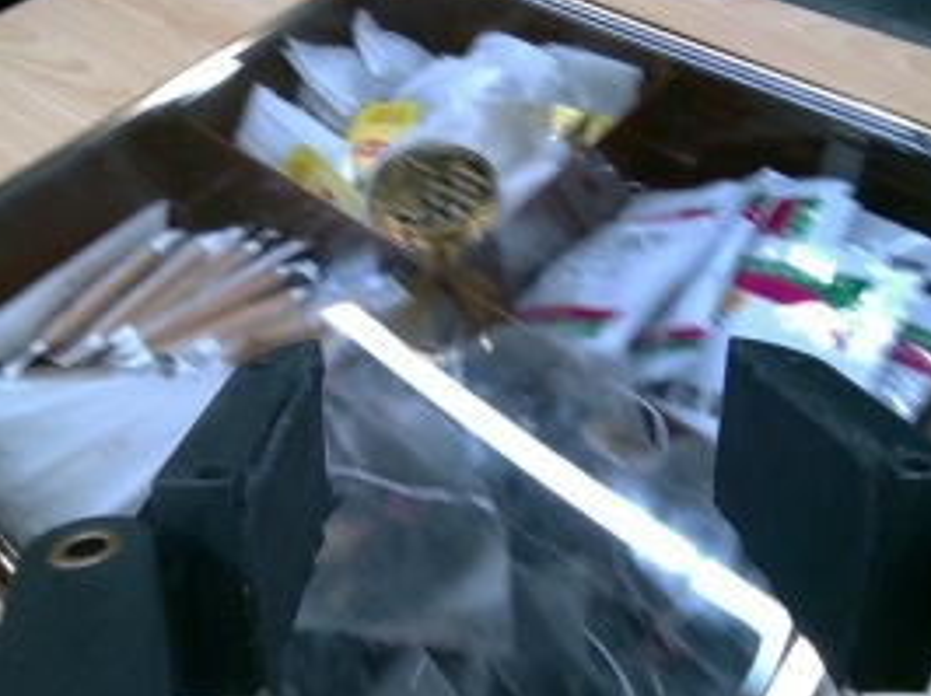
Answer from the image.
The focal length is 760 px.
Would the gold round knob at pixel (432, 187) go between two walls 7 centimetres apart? Yep
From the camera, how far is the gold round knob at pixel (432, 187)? 19 centimetres
